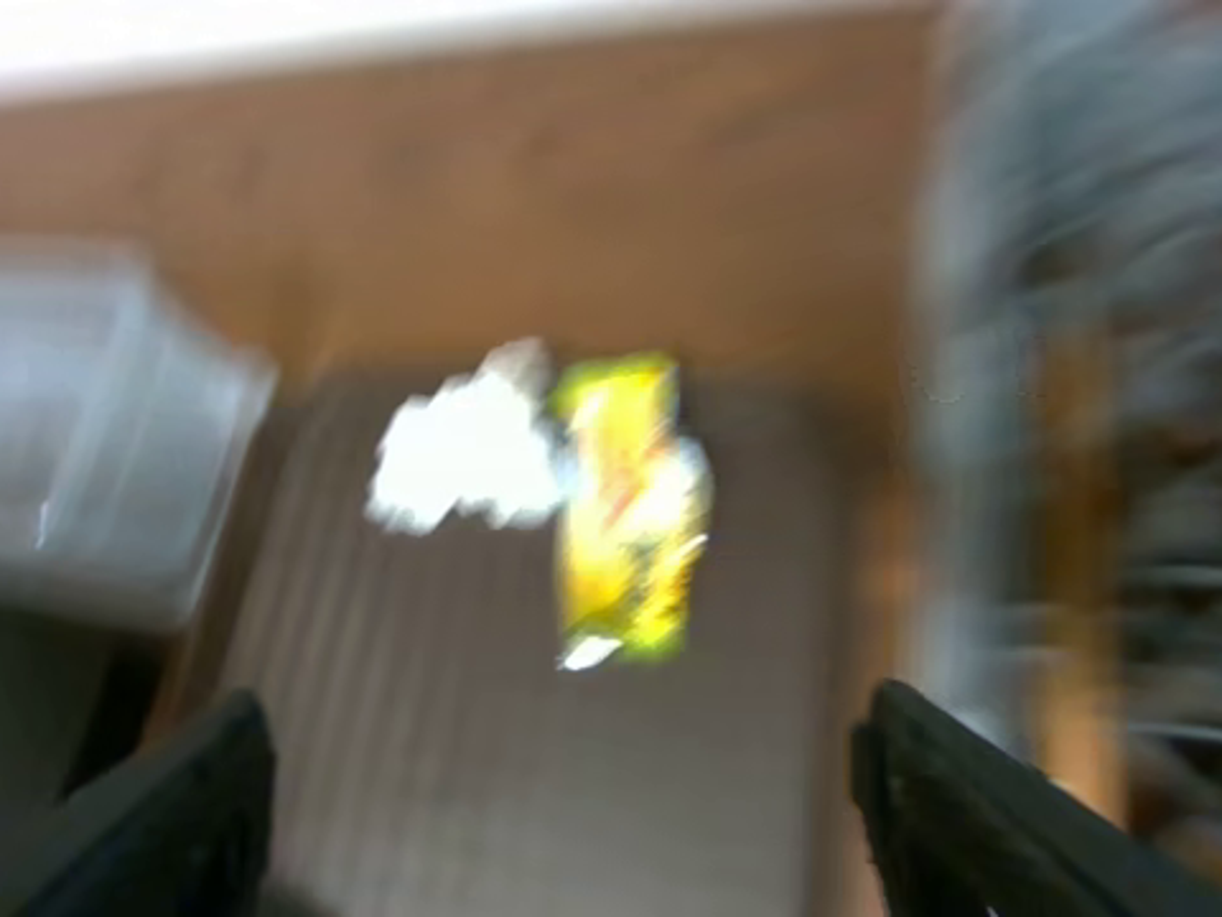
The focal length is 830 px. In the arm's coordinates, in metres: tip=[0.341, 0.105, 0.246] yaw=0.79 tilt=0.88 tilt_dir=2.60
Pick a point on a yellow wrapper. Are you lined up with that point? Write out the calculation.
Yellow wrapper: pixel (640, 497)
Going straight down, the gripper lands at: (737, 805)
Error right in the picture ≈ -0.031 m
Error up in the picture ≈ 0.124 m
Picture right, in the arm's axes = (cos(yaw), sin(yaw)) = (cos(0.79), sin(0.79)) = (0.704, 0.710)
Picture up, in the arm's axes = (-sin(yaw), cos(yaw)) = (-0.710, 0.704)
Move = error right × picture right + error up × picture up = -0.031 × (0.704, 0.710) + 0.124 × (-0.710, 0.704) = (-0.110, 0.065) m
Goal = tip + move = (0.341, 0.105) + (-0.110, 0.065) = (0.231, 0.170) m
Distance to move = √((-0.110)² + 0.065²) = 0.128 m
Lined up (within 0.02 m)? 0.128 ≥ 0.02, so no
